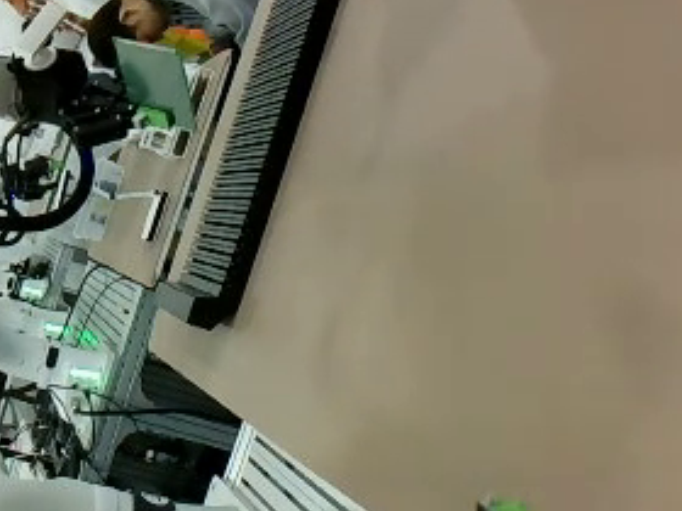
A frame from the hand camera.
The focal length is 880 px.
Figure out whether pixel (673, 193) or pixel (120, 302) is nearer the camera.
A. pixel (120, 302)
B. pixel (673, 193)

B

What's the depth to pixel (113, 417)?
A. 316.1 centimetres
B. 202.2 centimetres

B

I want to know how far pixel (244, 244) is from the camera.
A. 33.0 centimetres
B. 54.8 centimetres
C. 90.9 centimetres
D. 19.9 centimetres

C

which is deeper pixel (247, 86) or pixel (142, 18)
A. pixel (247, 86)
B. pixel (142, 18)

B

Estimate depth: pixel (527, 295).
A. 48.2 centimetres
B. 23.6 centimetres

A

